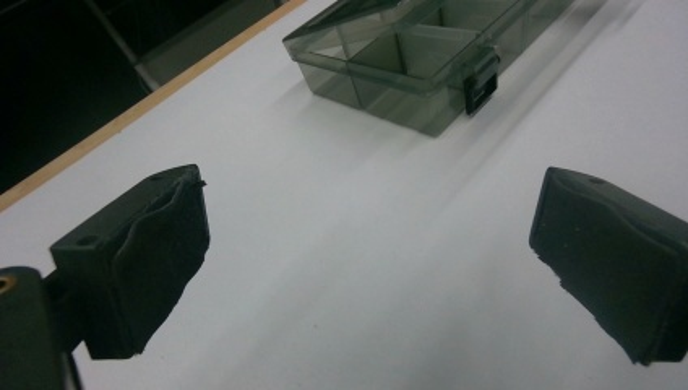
depth check: point column 154, row 78 vs point column 117, row 330, which is farther
Answer: point column 154, row 78
Is point column 623, row 262 nearer to the point the photo was taken from than point column 72, row 142? (yes/no)
Answer: Yes.
Estimate the camera's range to point column 322, row 260. (in centimetres) No need to be exact. Leave out the unit.
Answer: 18
Please report the distance between the lens and point column 383, row 272. (in centimetres) No need to be exact. Leave out the unit.
Answer: 16
Based on this photo, what's the distance between point column 154, row 78 and point column 117, row 330 (centimetres)? No need to be exact. Leave out the unit.
Answer: 176
What distance is point column 206, row 348 from the camera at (centimetres)? No need to be exact. Leave out the unit.
Answer: 16
